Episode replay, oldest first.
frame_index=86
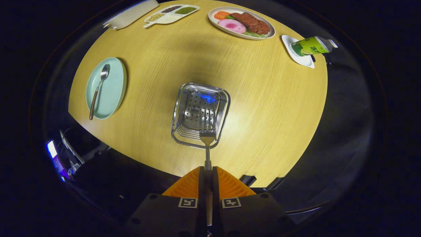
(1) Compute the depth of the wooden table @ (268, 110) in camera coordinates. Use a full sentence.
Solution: From the lens, the wooden table @ (268, 110) is about 0.248 metres away.
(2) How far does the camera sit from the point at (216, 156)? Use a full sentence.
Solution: In this image, the depth of the point at (216, 156) is roughly 0.275 metres.
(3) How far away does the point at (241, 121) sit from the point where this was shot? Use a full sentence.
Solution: The point at (241, 121) lies at roughly 0.256 metres from the camera.
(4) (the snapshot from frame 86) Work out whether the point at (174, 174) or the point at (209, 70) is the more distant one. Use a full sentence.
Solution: As for the point at (174, 174) and the point at (209, 70), the farther away is the point at (174, 174).
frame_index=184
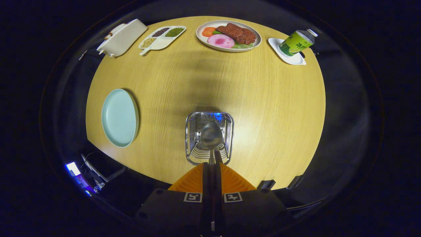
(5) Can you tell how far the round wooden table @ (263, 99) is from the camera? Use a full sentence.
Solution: The photo places the round wooden table @ (263, 99) at a depth of 0.242 metres.
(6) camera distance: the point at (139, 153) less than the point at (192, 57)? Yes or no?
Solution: No.
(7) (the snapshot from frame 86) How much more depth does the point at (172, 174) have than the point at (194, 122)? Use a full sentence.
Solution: The distance from the camera to the point at (172, 174) minus the distance to the point at (194, 122) comes out to 0.042 metres.
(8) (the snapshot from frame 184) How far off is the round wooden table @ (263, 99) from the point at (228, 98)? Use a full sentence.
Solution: The real-world distance between the point at (228, 98) and the round wooden table @ (263, 99) is approximately 0.089 metres.
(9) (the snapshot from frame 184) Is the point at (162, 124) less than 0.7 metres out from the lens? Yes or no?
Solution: Yes.
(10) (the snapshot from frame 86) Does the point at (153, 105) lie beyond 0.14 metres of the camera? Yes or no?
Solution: Yes.
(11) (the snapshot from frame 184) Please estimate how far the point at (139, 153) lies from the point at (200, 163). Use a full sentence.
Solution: The direct distance between the point at (139, 153) and the point at (200, 163) works out to 0.217 metres.
